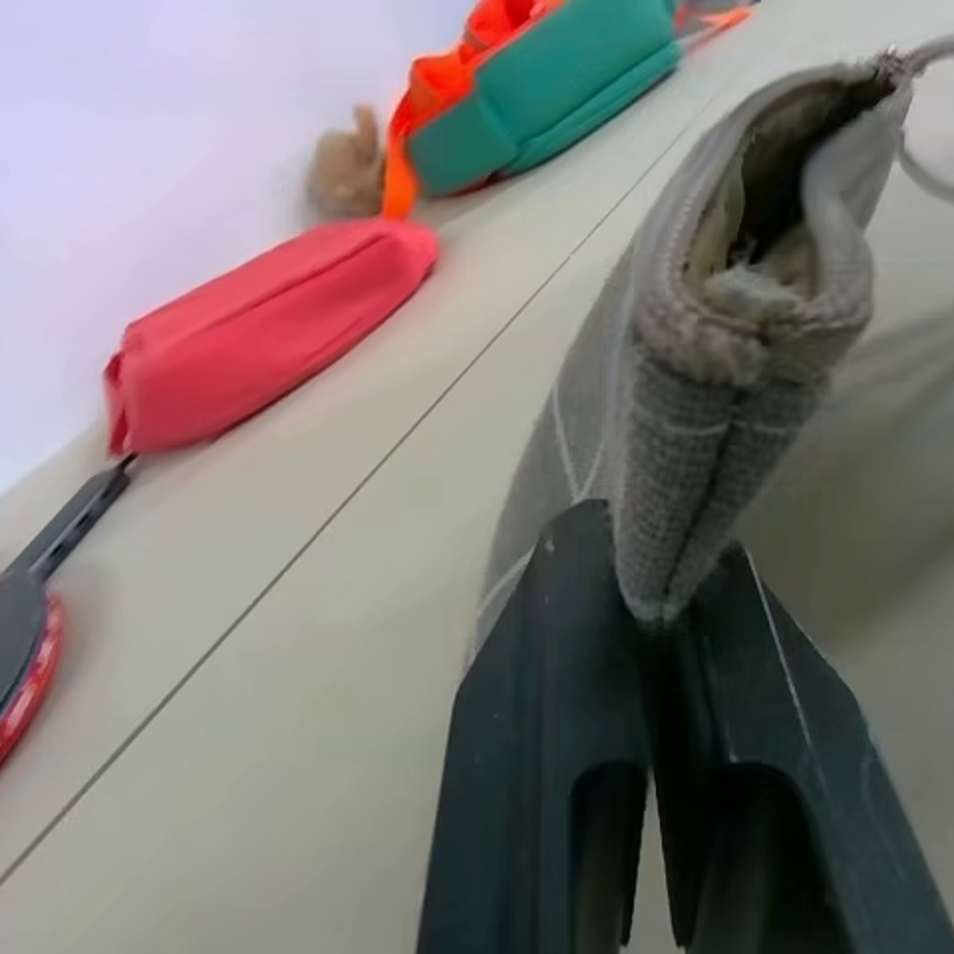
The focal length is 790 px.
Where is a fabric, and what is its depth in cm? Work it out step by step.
Pixel: (197, 366)
Endpoints: (109, 413), (434, 241)
Apparent span = sqrt((434 - 109)^2 + (413 - 241)^2) = 368 px
Physical span: about 21.4 cm
Distance from the camera = focal length * physical span / apparent span = 790 * 21.4 / 368 = 45.9 cm
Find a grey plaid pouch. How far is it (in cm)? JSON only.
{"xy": [642, 382], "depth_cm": 5.8}
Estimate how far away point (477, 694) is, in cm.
6.3
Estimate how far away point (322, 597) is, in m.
0.253
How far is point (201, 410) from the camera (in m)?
0.436
